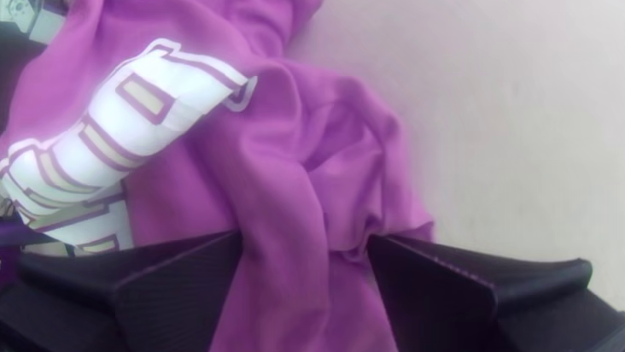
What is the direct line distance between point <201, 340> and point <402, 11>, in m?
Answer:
0.155 m.
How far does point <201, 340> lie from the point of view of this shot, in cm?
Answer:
7.0 cm.
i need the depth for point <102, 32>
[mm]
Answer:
86 mm.
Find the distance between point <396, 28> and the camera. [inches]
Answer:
4.8 in.
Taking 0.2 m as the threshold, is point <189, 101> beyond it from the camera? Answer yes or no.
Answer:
No.
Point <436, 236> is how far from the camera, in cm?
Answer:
11.7 cm.
